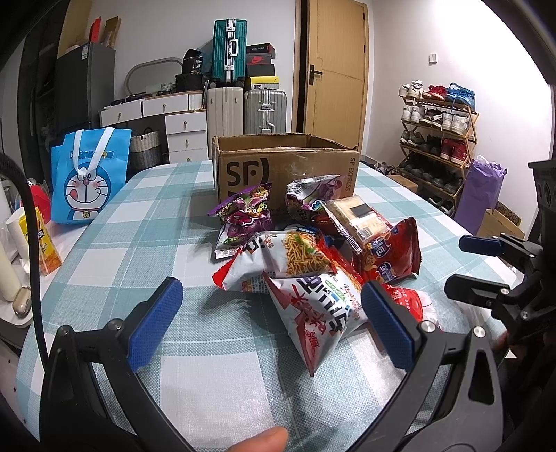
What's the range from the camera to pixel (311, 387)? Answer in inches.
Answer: Looks like 6.2 in.
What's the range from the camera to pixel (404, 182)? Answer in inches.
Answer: Looks like 69.3 in.
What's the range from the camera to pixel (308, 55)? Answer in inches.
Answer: Looks like 80.6 in.
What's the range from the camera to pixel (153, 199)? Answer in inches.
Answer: Looks like 19.7 in.
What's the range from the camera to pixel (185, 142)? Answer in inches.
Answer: Looks like 80.8 in.
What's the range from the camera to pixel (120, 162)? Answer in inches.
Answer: Looks like 23.6 in.
